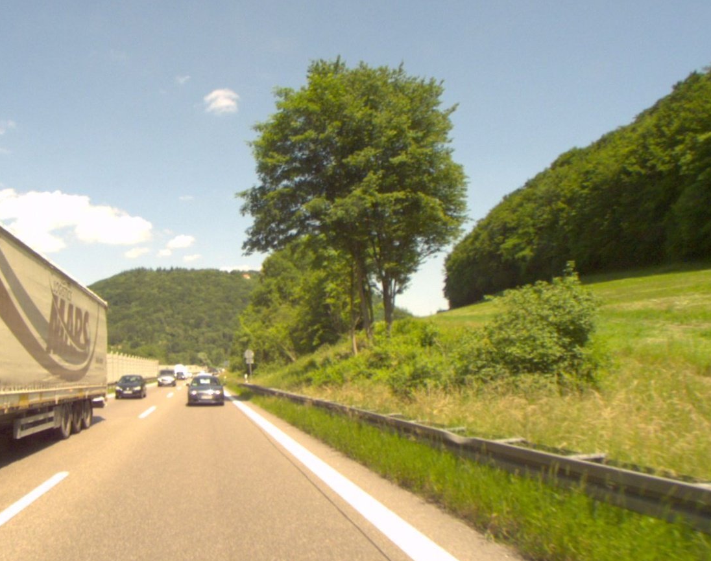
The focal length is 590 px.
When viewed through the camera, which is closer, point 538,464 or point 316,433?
point 538,464

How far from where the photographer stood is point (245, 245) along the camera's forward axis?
32.8 metres

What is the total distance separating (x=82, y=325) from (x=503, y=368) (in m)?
10.9

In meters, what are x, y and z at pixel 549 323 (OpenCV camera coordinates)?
(4.56, 1.21, 16.61)

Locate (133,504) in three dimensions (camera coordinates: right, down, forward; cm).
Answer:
(-275, 279, 671)

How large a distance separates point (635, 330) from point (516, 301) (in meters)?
15.9

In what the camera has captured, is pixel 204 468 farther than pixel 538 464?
Yes

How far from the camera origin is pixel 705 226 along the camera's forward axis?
91.7 m

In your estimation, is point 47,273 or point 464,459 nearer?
point 464,459

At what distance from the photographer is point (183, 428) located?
54.2ft

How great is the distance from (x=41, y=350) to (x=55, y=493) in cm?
425

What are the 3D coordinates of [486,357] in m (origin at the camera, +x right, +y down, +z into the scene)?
(3.08, 2.04, 16.20)

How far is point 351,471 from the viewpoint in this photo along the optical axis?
9.42 meters

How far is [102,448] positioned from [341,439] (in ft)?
17.6

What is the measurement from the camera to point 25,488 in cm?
750

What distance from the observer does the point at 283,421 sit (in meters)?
18.1

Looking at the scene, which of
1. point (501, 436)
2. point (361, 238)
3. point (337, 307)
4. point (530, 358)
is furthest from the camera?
point (337, 307)

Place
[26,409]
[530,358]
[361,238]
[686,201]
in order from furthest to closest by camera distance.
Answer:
[686,201], [361,238], [530,358], [26,409]

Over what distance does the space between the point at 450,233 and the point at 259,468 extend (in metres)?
24.3

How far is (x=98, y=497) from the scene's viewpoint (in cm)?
701

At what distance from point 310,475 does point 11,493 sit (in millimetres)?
4544

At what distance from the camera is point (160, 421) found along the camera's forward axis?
18347 millimetres

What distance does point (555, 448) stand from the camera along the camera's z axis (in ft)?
23.3
